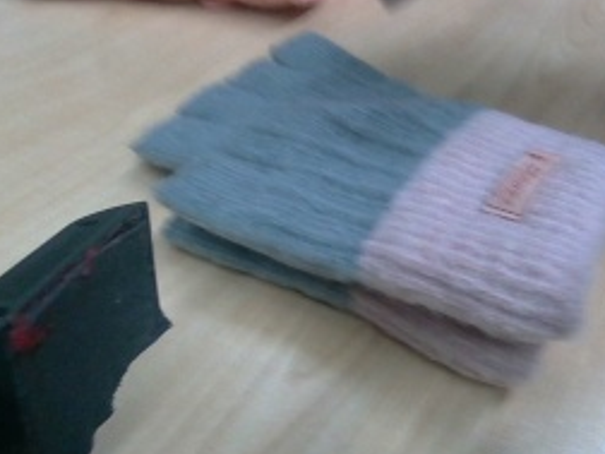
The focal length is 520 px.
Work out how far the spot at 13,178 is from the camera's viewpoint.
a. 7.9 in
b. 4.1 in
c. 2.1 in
a
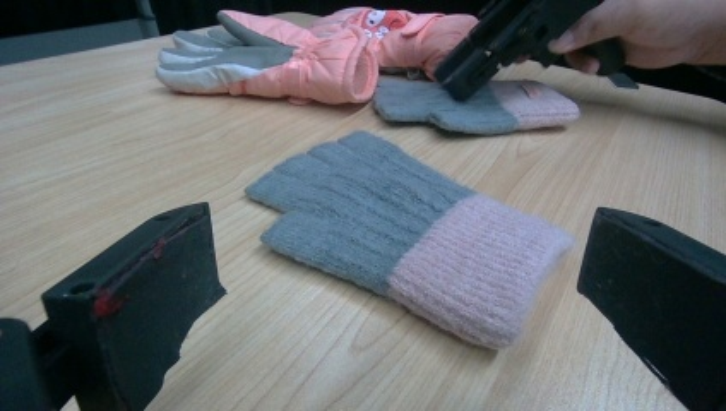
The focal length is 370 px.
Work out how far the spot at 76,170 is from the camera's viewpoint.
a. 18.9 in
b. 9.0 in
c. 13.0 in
b
